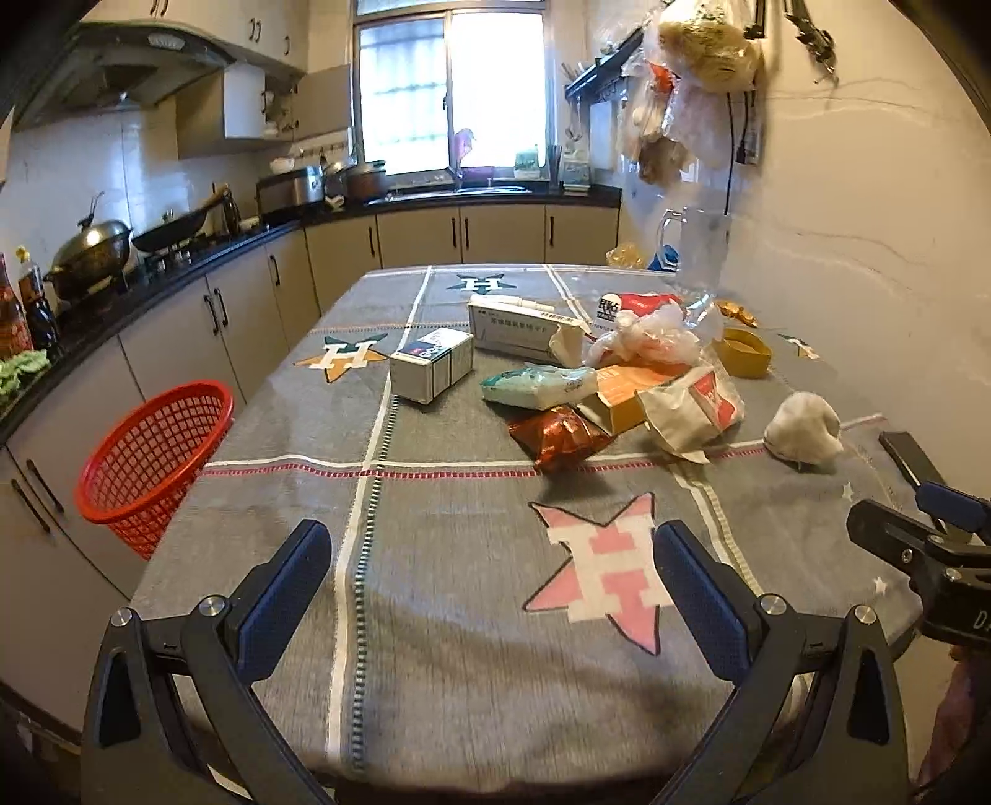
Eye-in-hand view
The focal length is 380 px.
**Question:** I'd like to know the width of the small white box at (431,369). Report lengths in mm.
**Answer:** Approximately 48 mm.

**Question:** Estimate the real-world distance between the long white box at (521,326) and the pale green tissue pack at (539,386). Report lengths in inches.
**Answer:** roughly 5 in

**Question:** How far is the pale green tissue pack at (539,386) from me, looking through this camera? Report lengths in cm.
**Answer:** It's roughly 24 cm from the lens.

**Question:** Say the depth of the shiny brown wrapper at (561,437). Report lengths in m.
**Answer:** 0.21 m or so.

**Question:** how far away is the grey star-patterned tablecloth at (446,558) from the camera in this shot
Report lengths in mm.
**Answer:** It's roughly 186 mm from the lens.

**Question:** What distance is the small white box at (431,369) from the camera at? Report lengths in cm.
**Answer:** Around 28 cm.

